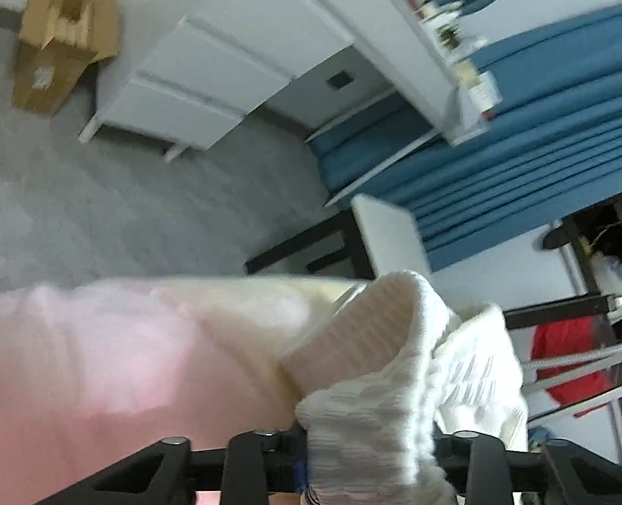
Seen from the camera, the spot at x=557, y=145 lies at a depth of 58.5 inches.
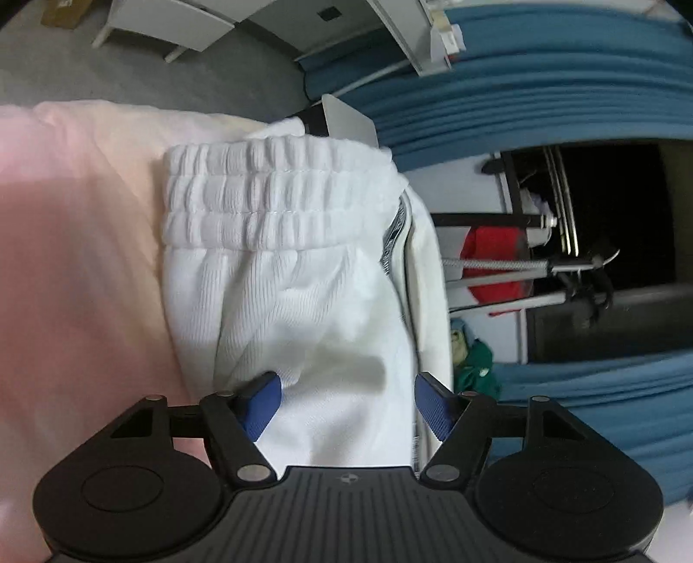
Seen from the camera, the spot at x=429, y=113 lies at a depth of 53.2 inches.
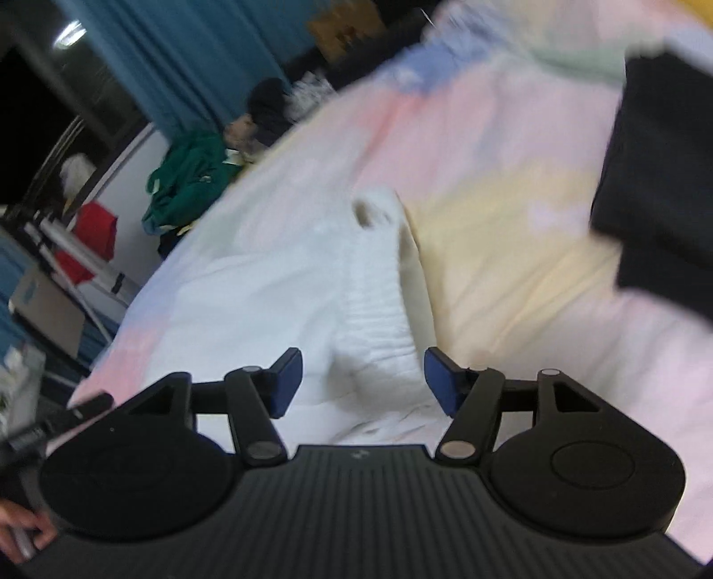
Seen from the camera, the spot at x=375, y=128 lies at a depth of 17.6 inches.
